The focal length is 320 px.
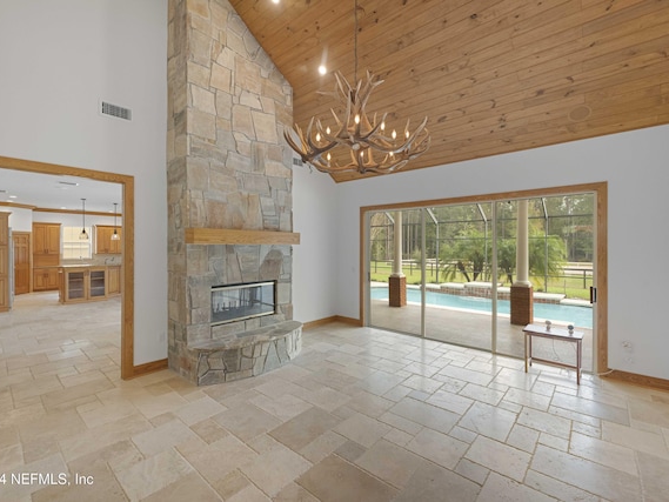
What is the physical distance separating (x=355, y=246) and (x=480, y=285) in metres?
2.35

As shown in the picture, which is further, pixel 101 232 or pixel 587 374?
pixel 101 232

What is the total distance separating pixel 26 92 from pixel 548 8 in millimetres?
4941

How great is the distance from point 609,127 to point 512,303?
306cm

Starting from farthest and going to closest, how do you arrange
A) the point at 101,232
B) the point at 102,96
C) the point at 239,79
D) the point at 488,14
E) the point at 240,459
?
1. the point at 101,232
2. the point at 239,79
3. the point at 102,96
4. the point at 488,14
5. the point at 240,459

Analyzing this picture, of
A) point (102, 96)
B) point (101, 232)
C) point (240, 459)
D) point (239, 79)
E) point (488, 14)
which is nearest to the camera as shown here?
point (240, 459)

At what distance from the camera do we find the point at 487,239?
4809mm

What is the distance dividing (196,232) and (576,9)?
13.8ft

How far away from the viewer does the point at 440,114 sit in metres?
4.10

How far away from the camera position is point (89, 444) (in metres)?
2.51

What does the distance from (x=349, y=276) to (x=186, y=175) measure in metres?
3.58

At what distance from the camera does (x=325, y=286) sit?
634 cm

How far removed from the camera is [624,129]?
3516 mm

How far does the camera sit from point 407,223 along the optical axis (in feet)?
18.8

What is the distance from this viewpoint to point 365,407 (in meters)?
3.06

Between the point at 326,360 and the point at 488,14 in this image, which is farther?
the point at 326,360

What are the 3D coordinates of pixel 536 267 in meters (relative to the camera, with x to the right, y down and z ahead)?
(3.25, 0.26, 5.04)

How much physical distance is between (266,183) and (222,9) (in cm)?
221

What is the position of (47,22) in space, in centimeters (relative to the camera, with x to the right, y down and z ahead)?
(-290, -231, 325)

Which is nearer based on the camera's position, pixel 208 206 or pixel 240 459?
pixel 240 459

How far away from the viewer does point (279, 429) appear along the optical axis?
8.88 ft

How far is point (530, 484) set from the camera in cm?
204

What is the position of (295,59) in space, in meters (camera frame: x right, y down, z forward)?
(-0.54, -2.67, 4.42)
